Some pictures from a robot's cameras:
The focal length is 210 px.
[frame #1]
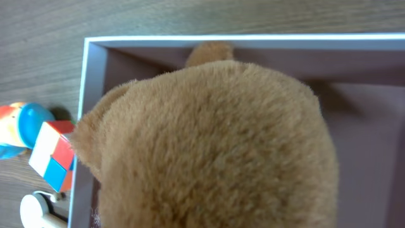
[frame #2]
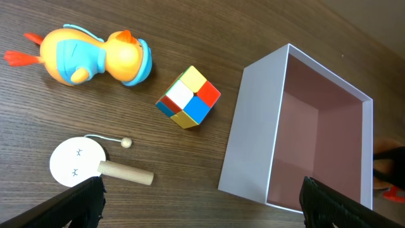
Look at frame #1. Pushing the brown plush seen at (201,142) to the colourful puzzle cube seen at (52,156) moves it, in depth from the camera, farther
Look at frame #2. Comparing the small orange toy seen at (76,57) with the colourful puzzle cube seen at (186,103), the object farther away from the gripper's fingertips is the small orange toy.
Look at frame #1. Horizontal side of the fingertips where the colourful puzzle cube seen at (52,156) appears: left
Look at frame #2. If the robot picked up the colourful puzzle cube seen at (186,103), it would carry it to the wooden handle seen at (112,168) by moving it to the left in the frame.
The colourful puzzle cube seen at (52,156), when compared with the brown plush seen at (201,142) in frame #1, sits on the left.
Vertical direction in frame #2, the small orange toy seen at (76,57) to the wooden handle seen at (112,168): down.
